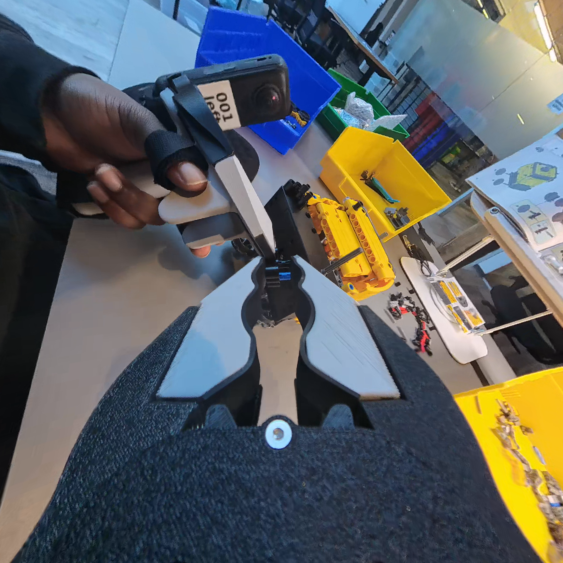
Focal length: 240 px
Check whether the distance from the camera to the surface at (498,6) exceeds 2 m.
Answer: yep
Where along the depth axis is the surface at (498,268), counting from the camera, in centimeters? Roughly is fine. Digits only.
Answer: 314
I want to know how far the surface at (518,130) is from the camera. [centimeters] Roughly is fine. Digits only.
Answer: 310
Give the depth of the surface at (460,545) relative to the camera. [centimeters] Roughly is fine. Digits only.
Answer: 4
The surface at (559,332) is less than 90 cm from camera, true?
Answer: nope
